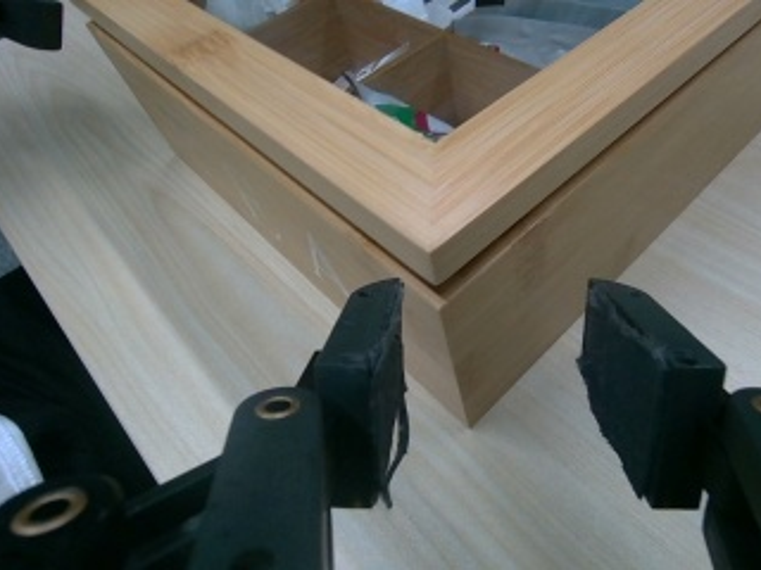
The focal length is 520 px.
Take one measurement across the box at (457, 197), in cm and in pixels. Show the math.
True span ≈ 12.7 cm
Endpoints: (457, 39), (457, 416)
Span in the image = 416 − 39 = 377 px
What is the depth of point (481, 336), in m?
0.138
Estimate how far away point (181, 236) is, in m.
0.246
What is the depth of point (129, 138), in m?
0.301
